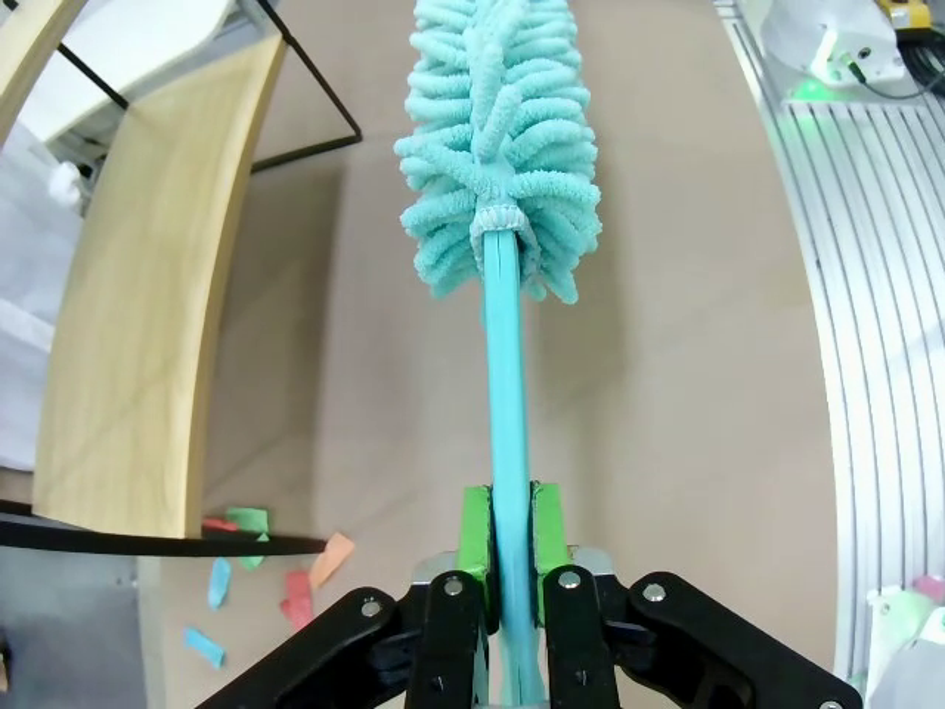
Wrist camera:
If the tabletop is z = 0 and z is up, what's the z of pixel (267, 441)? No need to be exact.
0 centimeters

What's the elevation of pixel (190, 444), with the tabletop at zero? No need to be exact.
16 centimeters

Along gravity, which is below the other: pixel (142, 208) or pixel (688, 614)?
pixel (142, 208)

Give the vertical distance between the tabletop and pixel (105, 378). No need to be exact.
16 centimeters

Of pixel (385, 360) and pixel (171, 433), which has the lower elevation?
pixel (385, 360)

